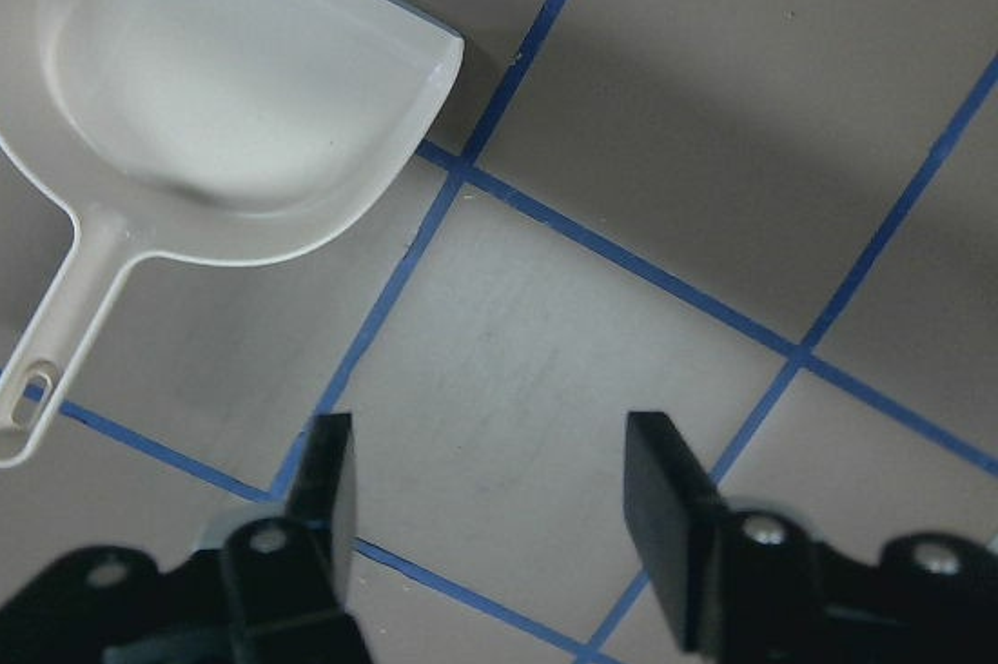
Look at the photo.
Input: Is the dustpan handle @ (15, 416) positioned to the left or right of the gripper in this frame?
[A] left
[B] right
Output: [A]
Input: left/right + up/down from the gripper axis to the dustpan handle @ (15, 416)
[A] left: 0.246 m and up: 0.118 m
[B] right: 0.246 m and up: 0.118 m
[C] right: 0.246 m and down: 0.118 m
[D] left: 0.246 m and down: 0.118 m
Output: [D]
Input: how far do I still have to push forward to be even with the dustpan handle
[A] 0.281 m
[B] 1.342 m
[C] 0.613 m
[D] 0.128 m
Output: [A]
